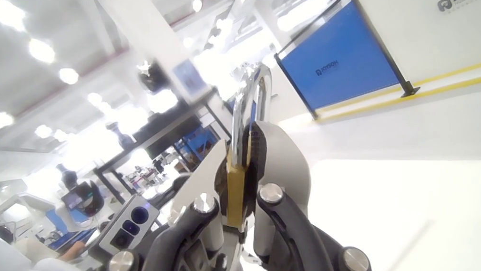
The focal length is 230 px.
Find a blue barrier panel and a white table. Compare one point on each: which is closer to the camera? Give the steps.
Blue barrier panel: at (340, 64), depth ~ 253.4 cm
White table: at (445, 236), depth ~ 31.3 cm
Depths: 31.3 < 253.4
Closer: white table
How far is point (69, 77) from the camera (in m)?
4.409
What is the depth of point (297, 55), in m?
2.889
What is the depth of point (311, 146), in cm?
274.5
